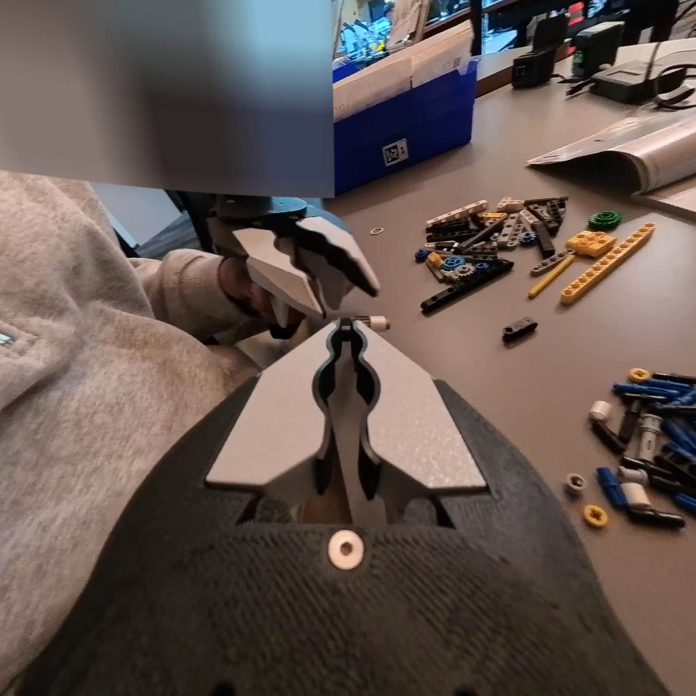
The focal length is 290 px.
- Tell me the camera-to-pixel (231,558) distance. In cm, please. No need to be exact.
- I'd say 5 cm.
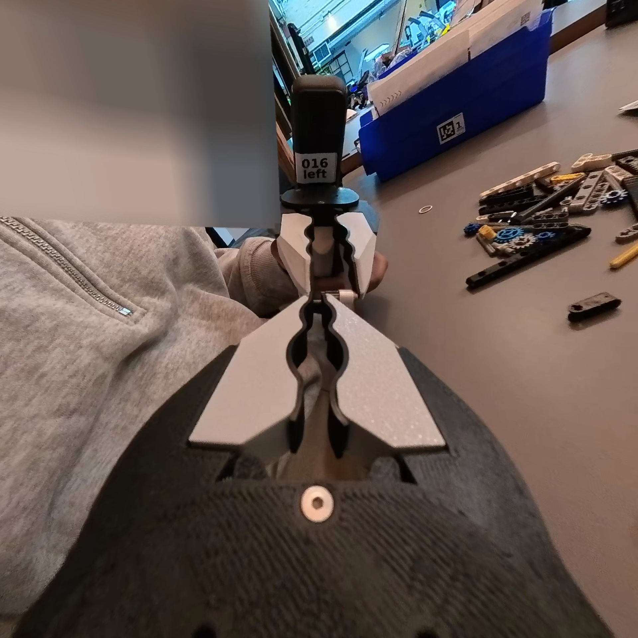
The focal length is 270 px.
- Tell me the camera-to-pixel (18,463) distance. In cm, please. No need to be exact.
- I'd say 12 cm.
